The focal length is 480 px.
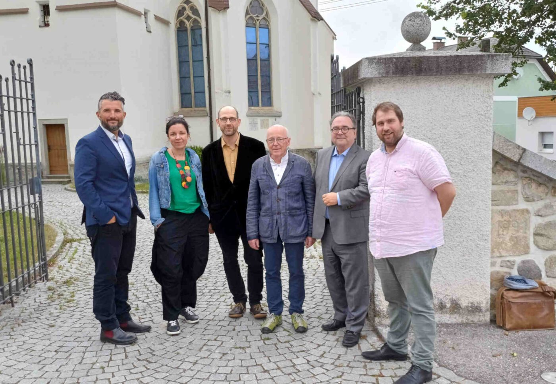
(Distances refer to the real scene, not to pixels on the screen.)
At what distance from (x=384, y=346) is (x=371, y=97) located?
202cm

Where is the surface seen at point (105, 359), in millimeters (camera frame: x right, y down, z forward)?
(-1389, 1354, 3842)

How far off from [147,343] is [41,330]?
1.18m

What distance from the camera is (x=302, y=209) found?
4.19 meters

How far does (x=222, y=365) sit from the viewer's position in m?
3.70

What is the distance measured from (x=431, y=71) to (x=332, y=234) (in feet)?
5.17

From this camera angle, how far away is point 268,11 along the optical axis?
20.5 m

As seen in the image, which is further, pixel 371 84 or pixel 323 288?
pixel 323 288

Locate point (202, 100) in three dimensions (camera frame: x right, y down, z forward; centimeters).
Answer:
(-327, -395, 2056)

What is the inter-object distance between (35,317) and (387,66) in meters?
4.23

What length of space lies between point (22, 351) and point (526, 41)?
14.9 meters

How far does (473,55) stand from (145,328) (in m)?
3.73

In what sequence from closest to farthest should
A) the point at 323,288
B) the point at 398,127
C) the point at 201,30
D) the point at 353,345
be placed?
the point at 398,127
the point at 353,345
the point at 323,288
the point at 201,30

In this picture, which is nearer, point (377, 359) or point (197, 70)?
point (377, 359)

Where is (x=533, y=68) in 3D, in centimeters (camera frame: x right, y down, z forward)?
(1924, -927, 3578)

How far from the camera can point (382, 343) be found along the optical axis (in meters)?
3.98

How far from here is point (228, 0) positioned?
18.9m

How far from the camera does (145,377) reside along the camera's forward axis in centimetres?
353

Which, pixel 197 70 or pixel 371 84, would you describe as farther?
pixel 197 70

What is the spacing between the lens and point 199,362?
148 inches

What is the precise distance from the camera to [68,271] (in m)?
6.63

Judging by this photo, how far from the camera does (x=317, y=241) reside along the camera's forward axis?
27.1 feet

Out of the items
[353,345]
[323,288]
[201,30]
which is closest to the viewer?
[353,345]
